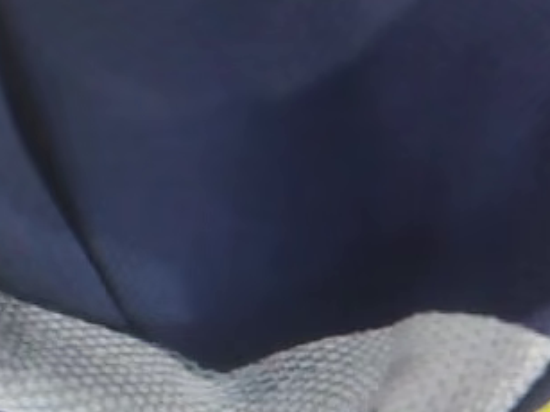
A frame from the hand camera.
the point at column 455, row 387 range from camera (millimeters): 103
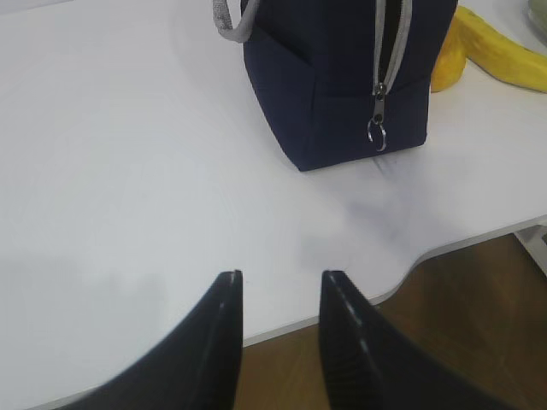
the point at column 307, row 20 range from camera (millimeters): 298
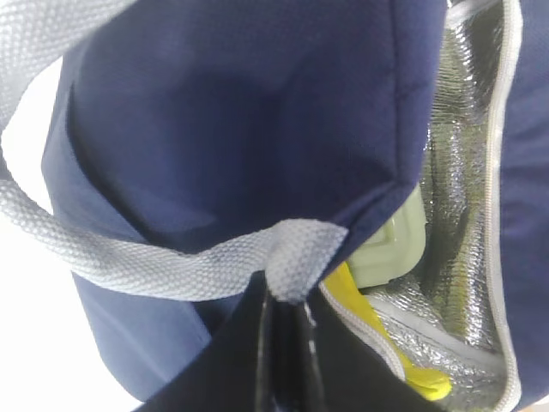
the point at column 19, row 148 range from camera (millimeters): 254
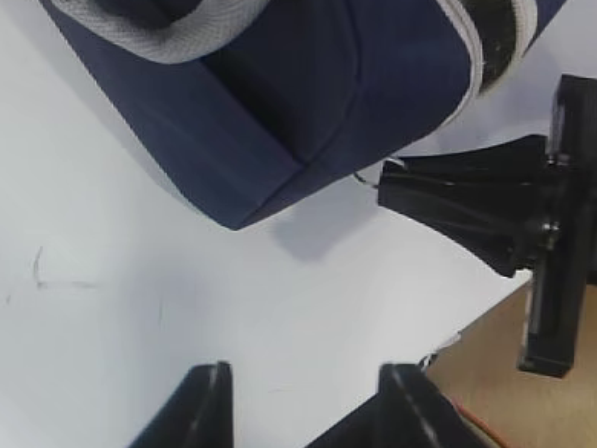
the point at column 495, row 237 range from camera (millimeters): 287
